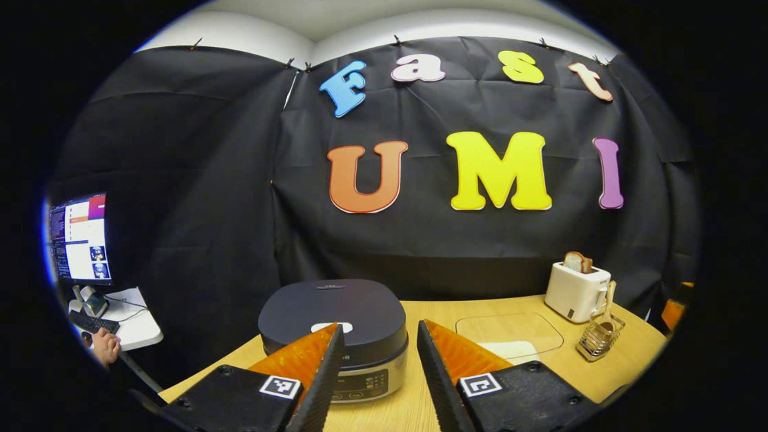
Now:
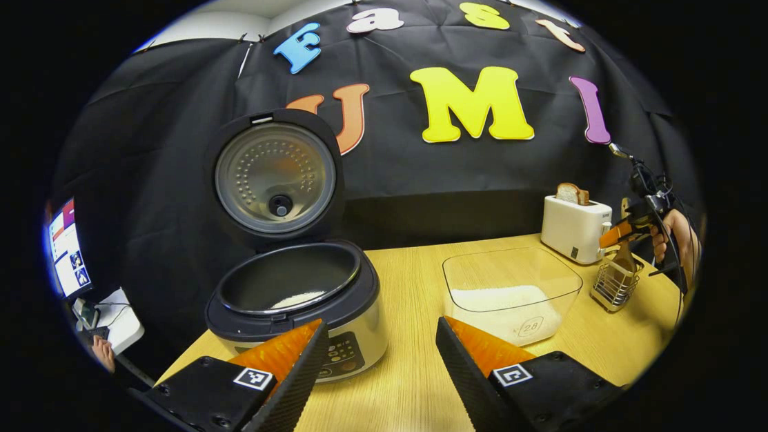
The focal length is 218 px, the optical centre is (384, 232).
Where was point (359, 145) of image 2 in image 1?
[393, 204]
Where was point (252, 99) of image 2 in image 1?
[297, 137]
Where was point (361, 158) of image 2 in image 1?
[393, 217]
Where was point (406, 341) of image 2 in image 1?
[415, 378]
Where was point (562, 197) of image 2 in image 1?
[567, 265]
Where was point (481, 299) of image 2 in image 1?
hidden
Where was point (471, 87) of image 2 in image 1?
[500, 155]
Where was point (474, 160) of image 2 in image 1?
[494, 228]
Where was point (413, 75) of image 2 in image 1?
[449, 139]
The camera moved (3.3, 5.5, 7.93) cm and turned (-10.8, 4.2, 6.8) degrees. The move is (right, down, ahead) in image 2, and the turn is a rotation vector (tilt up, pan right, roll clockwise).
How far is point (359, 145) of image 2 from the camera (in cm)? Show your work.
Match in image 1: (393, 204)
Lens distortion: too large to triangulate
Depth by eye ≈ 58.2 cm
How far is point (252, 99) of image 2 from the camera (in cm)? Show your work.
Match in image 1: (297, 137)
Lens distortion: too large to triangulate
Depth by eye ≈ 59.1 cm
